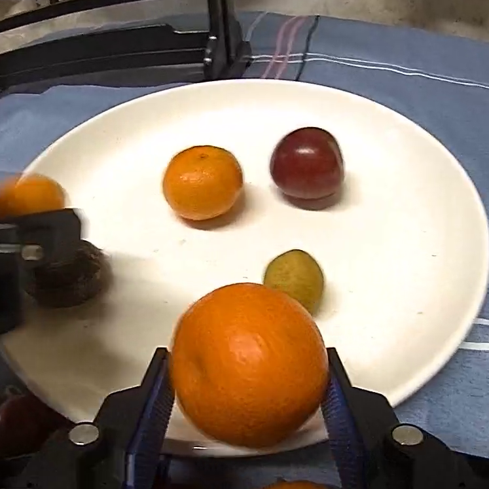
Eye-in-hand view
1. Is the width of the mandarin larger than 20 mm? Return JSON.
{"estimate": true}
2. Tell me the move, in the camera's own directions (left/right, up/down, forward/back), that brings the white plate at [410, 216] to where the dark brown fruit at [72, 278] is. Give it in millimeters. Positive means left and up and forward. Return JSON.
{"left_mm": 163, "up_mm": -31, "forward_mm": -38}
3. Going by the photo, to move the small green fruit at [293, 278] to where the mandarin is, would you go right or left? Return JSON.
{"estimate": "left"}
